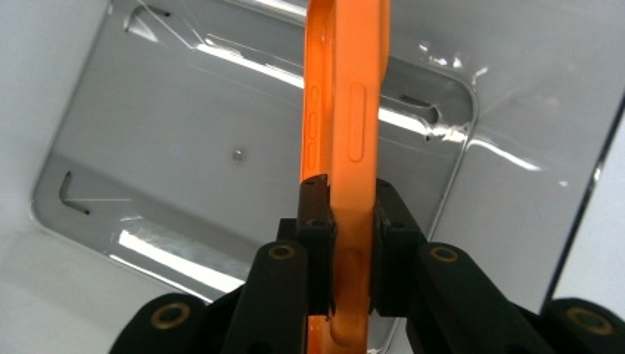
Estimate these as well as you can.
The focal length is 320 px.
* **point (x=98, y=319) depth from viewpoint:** 185 mm
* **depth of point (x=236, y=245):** 178 mm
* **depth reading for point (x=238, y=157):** 180 mm
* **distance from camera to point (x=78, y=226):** 188 mm
